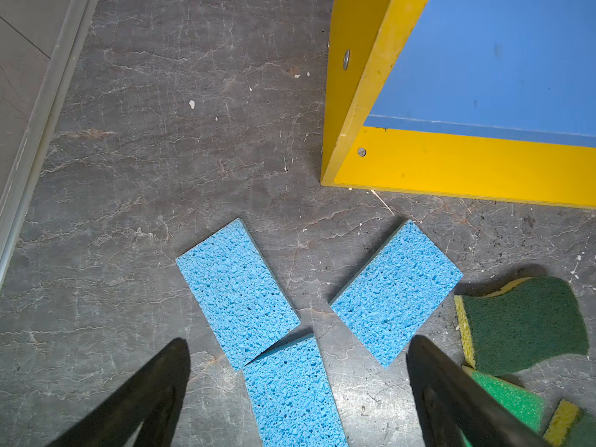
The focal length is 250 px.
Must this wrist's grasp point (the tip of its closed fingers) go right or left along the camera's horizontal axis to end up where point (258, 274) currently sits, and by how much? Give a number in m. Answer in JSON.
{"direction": "left", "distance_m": 0.041}

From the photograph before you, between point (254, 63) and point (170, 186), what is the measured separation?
0.564 ft

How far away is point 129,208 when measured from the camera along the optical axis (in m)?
0.277

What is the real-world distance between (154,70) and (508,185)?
0.432m

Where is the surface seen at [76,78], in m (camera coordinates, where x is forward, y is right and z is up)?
(0.297, -0.268, 0.164)

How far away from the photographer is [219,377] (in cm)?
25.7

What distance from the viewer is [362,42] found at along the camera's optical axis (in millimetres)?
117

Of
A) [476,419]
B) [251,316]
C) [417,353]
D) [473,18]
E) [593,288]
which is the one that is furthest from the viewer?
[593,288]

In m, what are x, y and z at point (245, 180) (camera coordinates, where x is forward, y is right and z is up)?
(0.283, -0.059, 0.047)

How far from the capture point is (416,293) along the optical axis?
25.4 centimetres

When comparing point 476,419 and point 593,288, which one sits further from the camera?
point 593,288

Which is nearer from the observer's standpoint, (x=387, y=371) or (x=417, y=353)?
(x=417, y=353)

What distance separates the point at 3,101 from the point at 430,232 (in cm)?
53.6

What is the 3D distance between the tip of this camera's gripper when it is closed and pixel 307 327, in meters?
0.175

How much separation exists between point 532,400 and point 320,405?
0.200m

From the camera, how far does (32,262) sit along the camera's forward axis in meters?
0.269

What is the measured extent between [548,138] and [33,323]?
1.511ft

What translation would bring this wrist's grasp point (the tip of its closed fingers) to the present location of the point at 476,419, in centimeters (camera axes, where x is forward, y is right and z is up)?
(-3.4, 4.3, 0.2)

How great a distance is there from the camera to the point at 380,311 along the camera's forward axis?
0.251 meters

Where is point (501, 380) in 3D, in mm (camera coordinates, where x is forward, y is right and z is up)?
(258, 207, -149)

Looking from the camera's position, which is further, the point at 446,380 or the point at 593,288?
the point at 593,288

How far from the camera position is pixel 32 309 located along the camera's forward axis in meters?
0.263

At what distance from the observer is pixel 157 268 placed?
0.269 meters

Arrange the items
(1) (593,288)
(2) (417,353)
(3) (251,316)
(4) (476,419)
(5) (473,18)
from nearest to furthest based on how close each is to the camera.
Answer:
(4) (476,419) < (2) (417,353) < (5) (473,18) < (3) (251,316) < (1) (593,288)

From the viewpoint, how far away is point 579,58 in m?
0.149

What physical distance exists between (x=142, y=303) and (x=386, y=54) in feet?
0.968

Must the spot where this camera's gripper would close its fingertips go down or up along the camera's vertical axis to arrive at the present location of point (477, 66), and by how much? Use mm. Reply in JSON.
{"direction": "up", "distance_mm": 136}
